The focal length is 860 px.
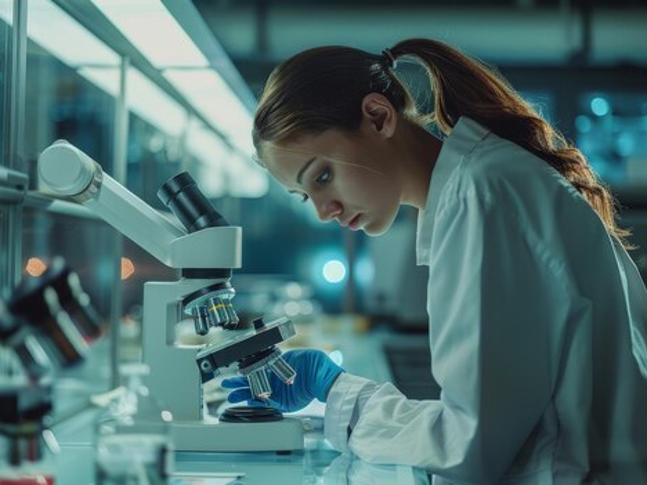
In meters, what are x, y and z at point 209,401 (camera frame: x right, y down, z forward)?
(-0.23, 0.32, 1.72)

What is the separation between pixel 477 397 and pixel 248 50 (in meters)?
3.75

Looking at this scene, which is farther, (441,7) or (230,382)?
(441,7)

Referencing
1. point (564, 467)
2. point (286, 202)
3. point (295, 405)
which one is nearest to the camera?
point (564, 467)

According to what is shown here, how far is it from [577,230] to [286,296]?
281 centimetres

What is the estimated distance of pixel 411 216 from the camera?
453 centimetres

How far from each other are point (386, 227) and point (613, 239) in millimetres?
365

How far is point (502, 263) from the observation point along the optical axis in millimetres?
1057

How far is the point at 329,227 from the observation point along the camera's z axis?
4.99 metres

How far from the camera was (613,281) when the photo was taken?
3.66ft

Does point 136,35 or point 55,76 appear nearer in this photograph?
point 136,35

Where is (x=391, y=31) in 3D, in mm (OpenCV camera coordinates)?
(352, -1089, 4402)

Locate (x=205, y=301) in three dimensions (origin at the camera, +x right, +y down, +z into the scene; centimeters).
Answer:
(-18, 9, 133)

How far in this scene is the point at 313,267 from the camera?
4.99 metres

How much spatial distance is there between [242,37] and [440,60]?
10.9 feet

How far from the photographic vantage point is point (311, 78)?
1317 millimetres

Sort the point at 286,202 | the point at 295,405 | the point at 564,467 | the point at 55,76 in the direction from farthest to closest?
the point at 286,202
the point at 55,76
the point at 295,405
the point at 564,467

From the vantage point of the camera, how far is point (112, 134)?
2293 mm

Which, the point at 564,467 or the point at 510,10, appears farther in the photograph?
the point at 510,10

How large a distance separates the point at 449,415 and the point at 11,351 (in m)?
0.58

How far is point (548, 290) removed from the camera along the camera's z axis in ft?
3.51

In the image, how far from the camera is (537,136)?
1.31 meters

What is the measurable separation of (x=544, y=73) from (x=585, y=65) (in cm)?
22
